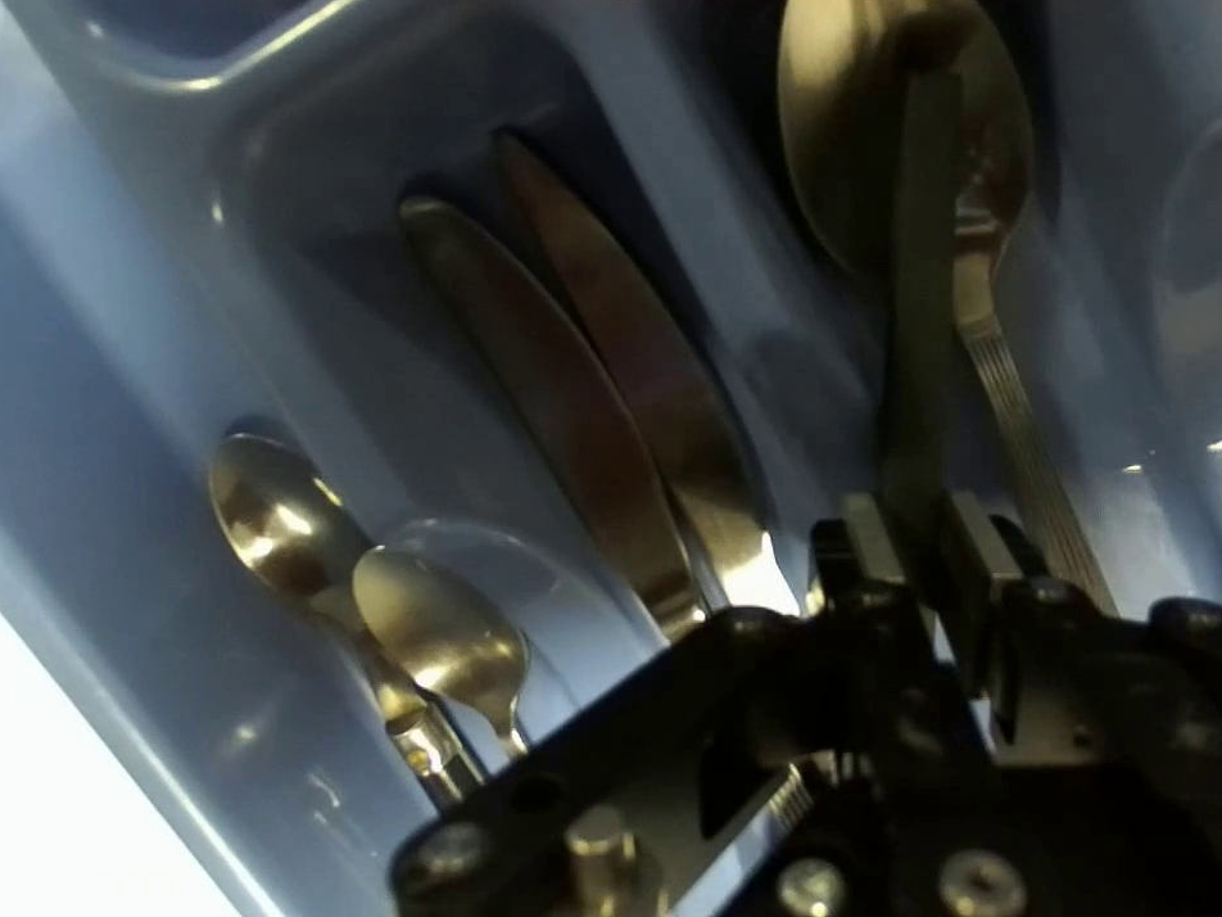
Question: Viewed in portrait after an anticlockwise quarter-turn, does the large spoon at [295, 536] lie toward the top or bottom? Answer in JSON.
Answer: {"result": "bottom"}

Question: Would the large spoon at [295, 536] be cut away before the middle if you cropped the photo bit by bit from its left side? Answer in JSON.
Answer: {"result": "yes"}

